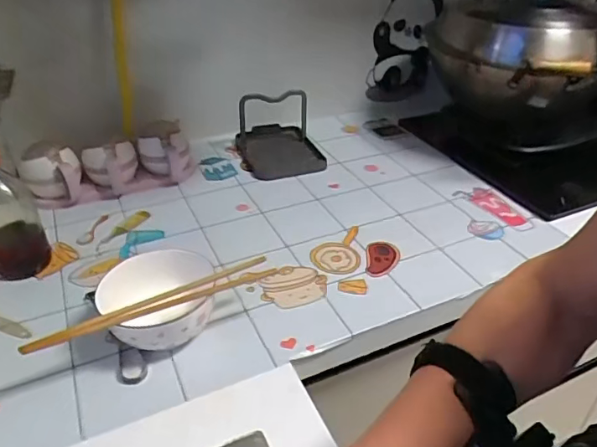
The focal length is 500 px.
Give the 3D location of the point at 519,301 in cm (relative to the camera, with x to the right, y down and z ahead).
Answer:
(15.0, 5.3, 33.4)

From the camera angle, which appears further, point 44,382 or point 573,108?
point 573,108

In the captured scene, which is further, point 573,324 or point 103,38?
point 103,38

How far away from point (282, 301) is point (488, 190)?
0.442m

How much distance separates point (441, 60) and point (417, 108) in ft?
0.526

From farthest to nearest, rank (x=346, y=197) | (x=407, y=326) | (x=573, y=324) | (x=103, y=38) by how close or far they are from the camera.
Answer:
(x=103, y=38) → (x=346, y=197) → (x=407, y=326) → (x=573, y=324)

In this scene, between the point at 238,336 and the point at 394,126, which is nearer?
the point at 238,336

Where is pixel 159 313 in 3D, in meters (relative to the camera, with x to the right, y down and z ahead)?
(-0.144, 0.094, 0.525)

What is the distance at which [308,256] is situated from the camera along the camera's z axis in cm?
72.3

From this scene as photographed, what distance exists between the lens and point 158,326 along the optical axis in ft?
1.709

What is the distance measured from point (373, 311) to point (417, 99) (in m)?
0.601

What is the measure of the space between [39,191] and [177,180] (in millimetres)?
216

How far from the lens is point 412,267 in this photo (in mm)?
691

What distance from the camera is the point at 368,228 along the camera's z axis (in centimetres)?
76.6

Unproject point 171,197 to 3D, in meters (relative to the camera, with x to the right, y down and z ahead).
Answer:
(-0.217, -0.045, 0.861)

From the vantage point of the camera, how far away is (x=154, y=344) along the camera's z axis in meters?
0.532

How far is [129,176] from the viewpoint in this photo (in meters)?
0.869

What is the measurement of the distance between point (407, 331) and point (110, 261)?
1.364ft

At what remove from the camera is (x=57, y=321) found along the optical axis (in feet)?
2.029

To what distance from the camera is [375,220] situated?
78.8cm

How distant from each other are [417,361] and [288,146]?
74.8 centimetres

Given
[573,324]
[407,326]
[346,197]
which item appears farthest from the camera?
[346,197]

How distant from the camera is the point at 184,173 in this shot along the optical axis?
2.896ft
